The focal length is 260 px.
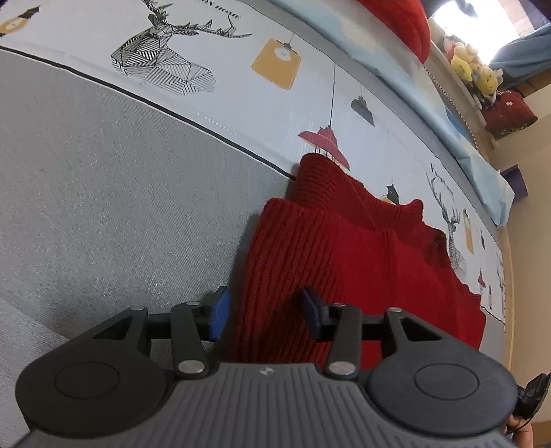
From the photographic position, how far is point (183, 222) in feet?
0.624

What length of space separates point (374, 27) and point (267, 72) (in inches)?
20.06

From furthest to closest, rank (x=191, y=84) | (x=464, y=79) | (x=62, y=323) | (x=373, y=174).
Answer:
1. (x=464, y=79)
2. (x=373, y=174)
3. (x=191, y=84)
4. (x=62, y=323)

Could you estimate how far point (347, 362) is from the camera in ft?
0.205

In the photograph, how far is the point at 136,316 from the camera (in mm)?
84

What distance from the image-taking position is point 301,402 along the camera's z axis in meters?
0.049

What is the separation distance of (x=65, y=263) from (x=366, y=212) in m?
0.265

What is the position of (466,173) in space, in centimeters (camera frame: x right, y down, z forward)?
(66.9, -19.5, 66.9)

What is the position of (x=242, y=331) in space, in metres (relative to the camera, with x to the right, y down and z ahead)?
(-0.017, 0.064, 0.155)

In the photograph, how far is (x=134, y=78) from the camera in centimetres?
19.6

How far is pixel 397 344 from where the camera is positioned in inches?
2.69

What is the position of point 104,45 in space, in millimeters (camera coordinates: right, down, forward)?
(-183, -205, 183)

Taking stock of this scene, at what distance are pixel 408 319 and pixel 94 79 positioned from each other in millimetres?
300

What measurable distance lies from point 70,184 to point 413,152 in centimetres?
55.7

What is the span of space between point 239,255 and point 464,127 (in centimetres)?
145.6

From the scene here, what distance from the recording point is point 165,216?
18.4cm

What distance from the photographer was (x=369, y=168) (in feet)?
1.123

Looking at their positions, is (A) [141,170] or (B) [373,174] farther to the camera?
(B) [373,174]

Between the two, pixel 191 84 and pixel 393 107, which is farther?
pixel 393 107

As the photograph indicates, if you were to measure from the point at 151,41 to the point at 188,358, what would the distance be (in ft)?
1.044

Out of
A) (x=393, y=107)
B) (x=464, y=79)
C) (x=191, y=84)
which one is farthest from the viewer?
(x=464, y=79)

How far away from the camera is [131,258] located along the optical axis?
16.3cm

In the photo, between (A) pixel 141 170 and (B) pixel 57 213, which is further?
(A) pixel 141 170
